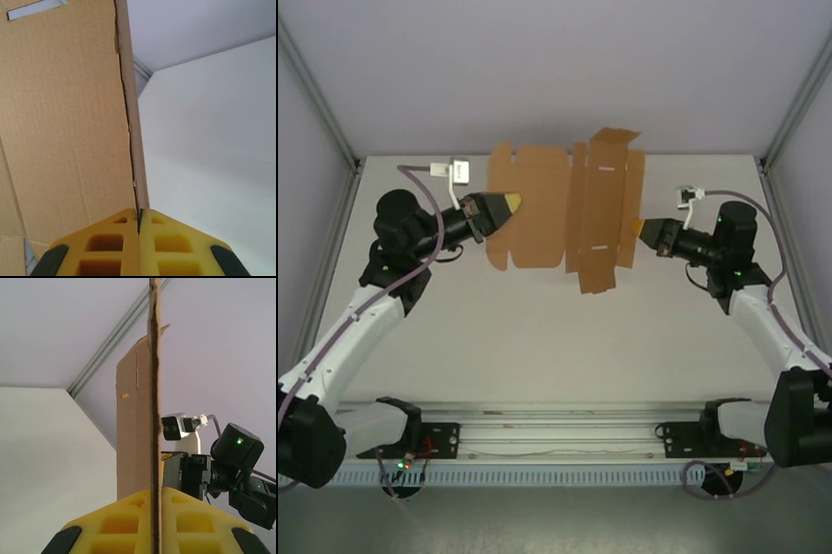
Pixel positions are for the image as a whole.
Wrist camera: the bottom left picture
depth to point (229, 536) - 2.4 inches.
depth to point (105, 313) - 28.8 inches.
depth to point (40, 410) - 27.6 inches.
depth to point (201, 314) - 29.2 inches.
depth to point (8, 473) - 19.3 inches.
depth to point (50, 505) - 19.8 inches.
